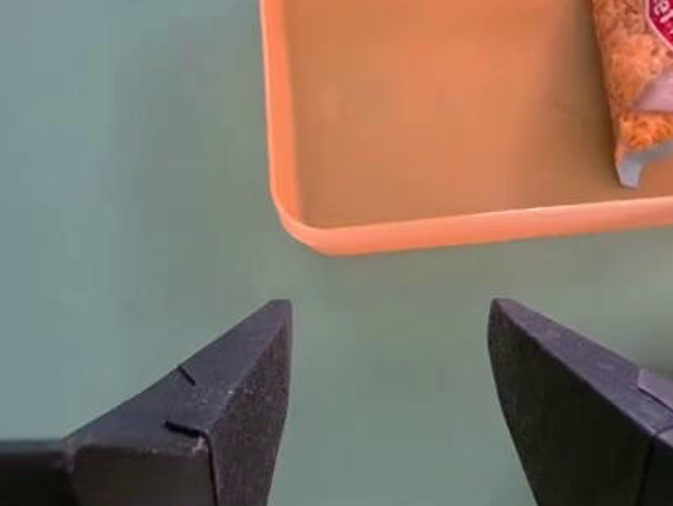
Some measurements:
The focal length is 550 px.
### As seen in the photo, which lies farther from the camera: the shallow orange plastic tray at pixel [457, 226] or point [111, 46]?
Point [111, 46]

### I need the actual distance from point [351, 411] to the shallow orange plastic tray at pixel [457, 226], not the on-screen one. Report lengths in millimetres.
Approx. 97 millimetres

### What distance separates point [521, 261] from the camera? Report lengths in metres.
Approx. 0.27 metres

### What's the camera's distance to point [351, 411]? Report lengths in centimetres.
Approx. 25 centimetres

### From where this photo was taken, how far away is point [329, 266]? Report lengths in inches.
Approx. 10 inches

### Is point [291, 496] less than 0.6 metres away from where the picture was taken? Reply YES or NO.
YES

